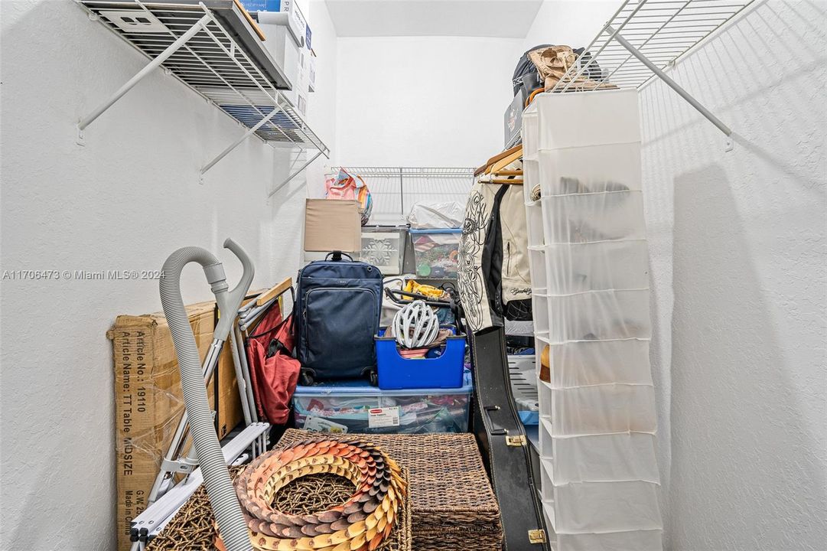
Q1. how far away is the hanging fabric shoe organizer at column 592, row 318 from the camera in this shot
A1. 1.23 metres

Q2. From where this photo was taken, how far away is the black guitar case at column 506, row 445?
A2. 1.43 metres

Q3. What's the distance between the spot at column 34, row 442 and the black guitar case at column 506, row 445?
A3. 1.22 metres

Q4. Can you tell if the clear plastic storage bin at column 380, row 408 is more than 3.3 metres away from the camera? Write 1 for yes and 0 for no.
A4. 0

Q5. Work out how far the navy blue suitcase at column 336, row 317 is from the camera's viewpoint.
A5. 1.77 metres

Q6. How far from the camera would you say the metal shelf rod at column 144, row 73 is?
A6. 1.06 metres

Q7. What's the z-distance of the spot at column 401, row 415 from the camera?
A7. 1.71 metres

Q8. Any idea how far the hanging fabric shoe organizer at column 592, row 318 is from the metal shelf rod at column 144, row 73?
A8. 1.28 metres

